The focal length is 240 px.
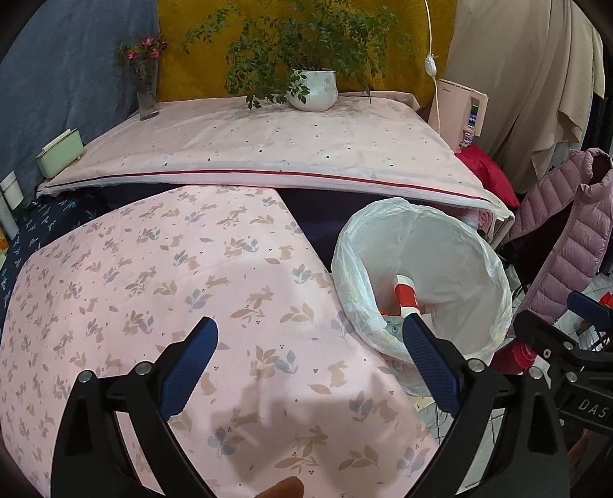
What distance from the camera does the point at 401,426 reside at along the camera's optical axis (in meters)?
0.155

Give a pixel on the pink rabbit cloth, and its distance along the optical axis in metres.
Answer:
[158, 275], 0.265 metres

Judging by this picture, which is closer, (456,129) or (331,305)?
(331,305)

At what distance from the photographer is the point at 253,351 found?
0.209m

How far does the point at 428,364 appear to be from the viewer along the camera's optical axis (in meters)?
0.080

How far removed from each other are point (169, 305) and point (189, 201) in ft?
0.676

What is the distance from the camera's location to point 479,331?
0.257 metres

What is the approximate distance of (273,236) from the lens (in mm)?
315

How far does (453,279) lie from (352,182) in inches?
9.52

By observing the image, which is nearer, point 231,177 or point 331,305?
point 331,305

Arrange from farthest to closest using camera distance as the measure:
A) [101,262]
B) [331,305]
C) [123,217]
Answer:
[123,217]
[101,262]
[331,305]

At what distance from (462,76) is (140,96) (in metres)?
1.333

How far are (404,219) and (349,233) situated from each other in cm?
12.3

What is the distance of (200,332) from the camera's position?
92 mm

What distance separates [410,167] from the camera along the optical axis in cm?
40.8

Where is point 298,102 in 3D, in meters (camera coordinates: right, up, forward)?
(-0.026, 0.444, 0.636)

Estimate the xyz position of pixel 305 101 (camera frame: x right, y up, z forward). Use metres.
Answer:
(-0.002, 0.437, 0.618)

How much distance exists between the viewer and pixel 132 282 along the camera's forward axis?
0.257 meters
